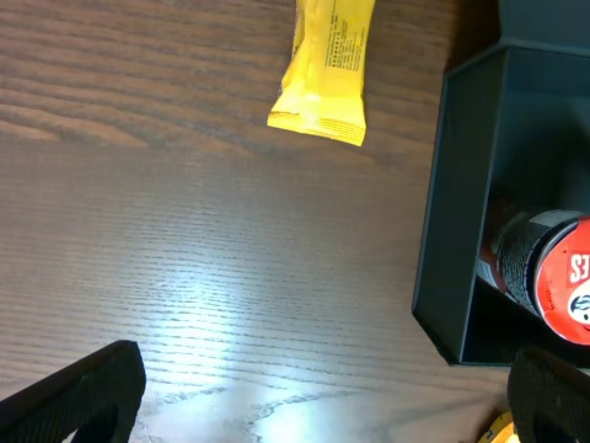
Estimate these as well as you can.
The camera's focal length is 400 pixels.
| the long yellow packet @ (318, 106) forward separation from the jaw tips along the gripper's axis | 19.5 centimetres |
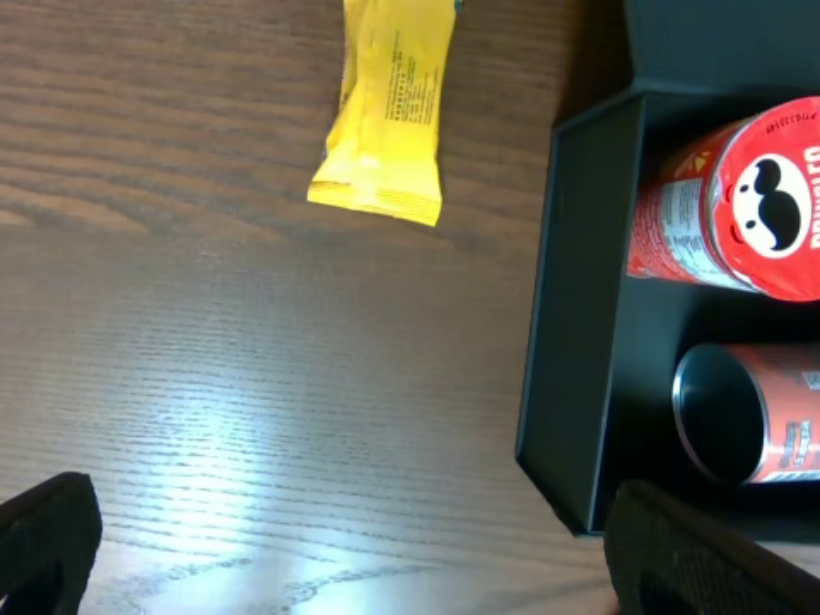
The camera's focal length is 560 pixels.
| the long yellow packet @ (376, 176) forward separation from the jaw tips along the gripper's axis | 19.5 centimetres |
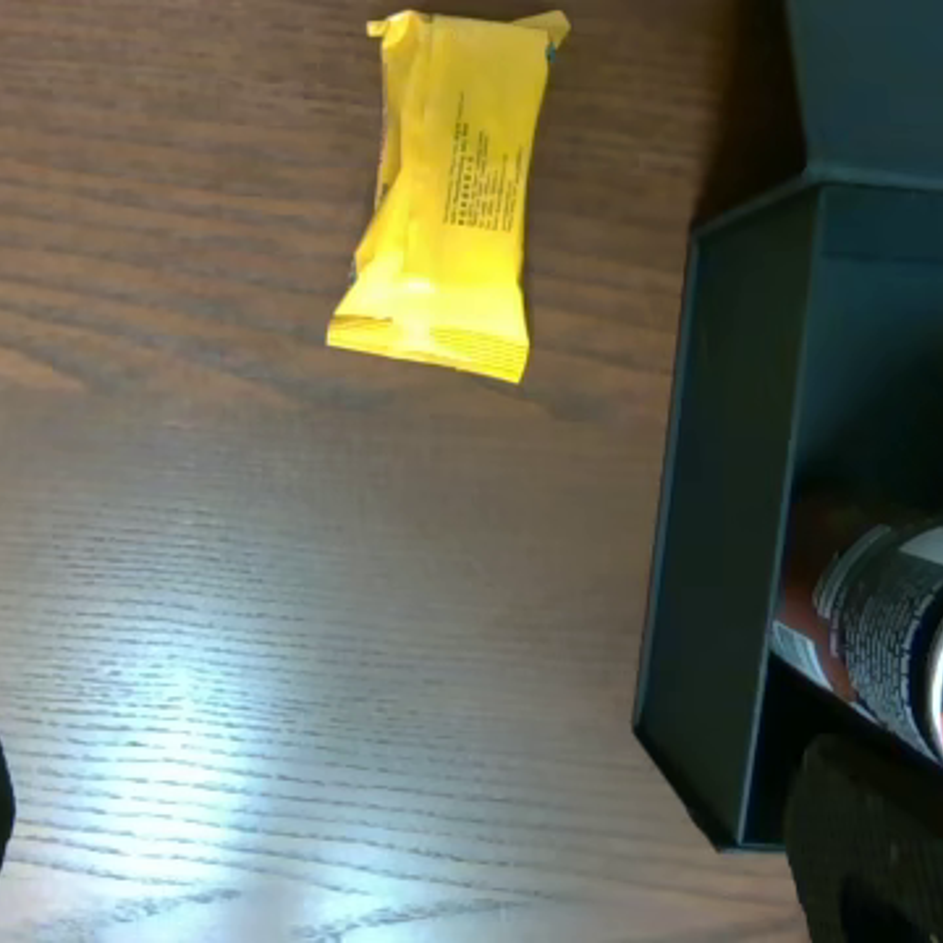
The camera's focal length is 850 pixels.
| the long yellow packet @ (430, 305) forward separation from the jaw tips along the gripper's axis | 19.5 centimetres |
